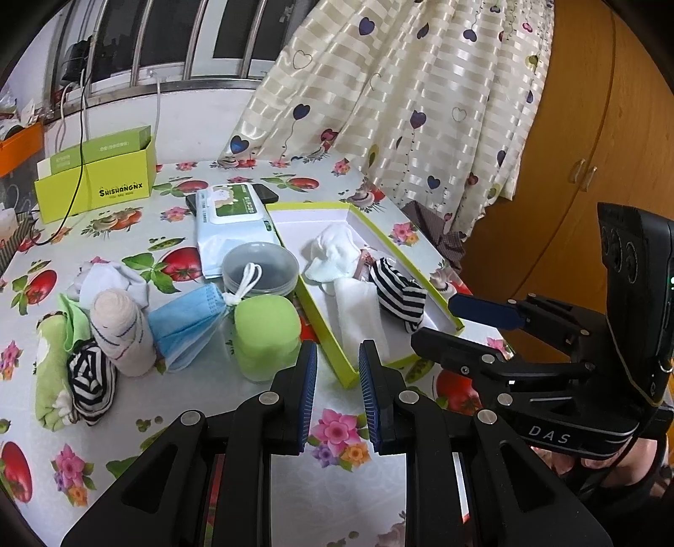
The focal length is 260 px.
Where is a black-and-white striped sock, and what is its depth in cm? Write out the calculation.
Location: (401, 295)
Edges: (371, 266), (422, 317)
Size in pixels = sqrt((422 - 371)^2 + (317 - 266)^2) = 72 px
Real size: about 8.3 cm
Depth = focal length * real size / size in pixels = 260 * 8.3 / 72 = 30.0 cm
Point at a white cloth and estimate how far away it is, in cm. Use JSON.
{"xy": [359, 318], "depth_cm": 24.6}
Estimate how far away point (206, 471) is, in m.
0.052
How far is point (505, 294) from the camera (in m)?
0.889
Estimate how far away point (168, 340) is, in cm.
17.7
